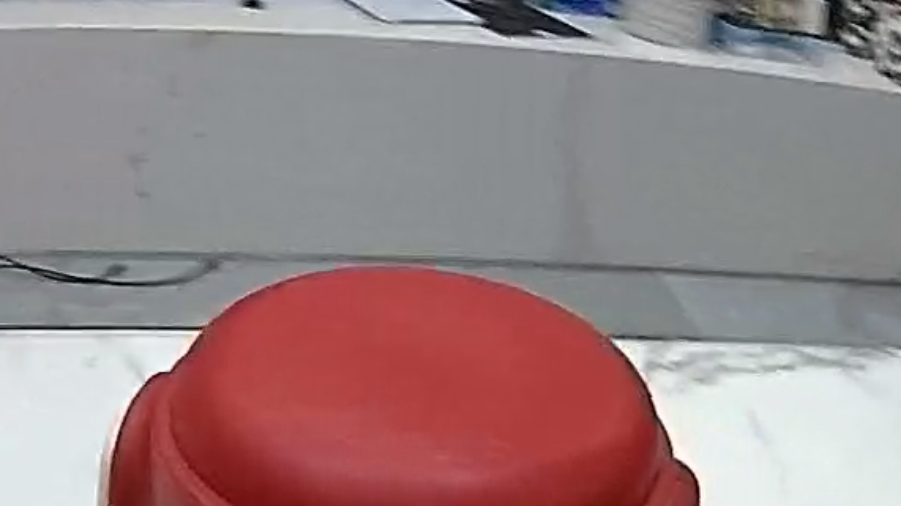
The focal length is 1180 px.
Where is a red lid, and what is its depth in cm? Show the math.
Location: (371, 412)
Edges: (170, 407), (658, 426)
Span in the image = sqrt((658 - 170)**2 + (426 - 407)**2) = 488 px
Physical span ~ 5.0 cm
Distance from the camera = focal length * physical span / span in the image = 1180 * 5.0 / 488 = 12.1 cm
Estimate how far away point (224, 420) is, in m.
0.114
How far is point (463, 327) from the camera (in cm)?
13.1
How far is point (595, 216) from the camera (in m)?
1.565
